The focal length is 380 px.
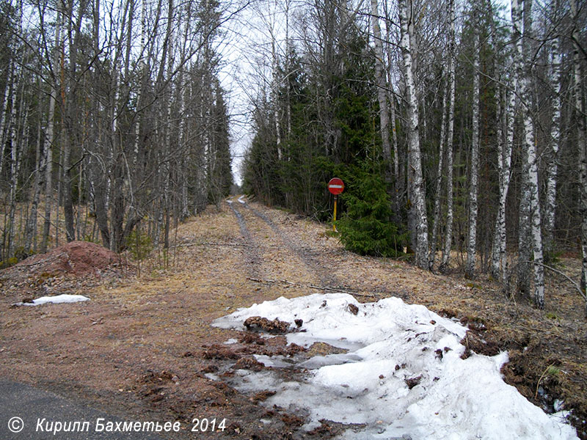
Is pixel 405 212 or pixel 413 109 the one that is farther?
pixel 405 212

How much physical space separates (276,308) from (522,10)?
8.15m

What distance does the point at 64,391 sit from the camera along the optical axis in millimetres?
3475

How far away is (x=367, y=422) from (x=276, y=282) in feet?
20.5

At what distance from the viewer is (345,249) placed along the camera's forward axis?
13.8 metres

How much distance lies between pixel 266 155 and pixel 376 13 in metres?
19.4

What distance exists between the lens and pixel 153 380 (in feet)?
12.2

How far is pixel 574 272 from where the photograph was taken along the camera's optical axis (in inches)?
576

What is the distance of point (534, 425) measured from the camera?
264 cm

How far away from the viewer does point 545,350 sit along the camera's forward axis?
13.7 ft

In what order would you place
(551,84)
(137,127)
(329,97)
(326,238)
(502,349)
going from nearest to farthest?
(502,349), (551,84), (137,127), (326,238), (329,97)

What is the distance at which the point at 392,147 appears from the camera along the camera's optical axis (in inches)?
615

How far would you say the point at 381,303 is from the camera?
5887mm

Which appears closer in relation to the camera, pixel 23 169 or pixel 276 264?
pixel 276 264

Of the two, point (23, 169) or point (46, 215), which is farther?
point (23, 169)

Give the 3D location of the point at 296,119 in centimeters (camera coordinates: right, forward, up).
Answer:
(21, 2402, 630)

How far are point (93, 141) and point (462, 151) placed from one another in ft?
63.4

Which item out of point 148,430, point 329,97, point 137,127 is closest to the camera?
point 148,430

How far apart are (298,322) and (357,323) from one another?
2.87 feet

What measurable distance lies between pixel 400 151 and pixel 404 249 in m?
4.00

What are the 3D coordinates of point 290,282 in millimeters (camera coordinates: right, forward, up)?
(-80, 9195, -1512)

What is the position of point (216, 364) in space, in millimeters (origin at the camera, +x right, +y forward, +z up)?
(-863, 4293, -1622)

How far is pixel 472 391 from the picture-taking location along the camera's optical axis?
3.10m
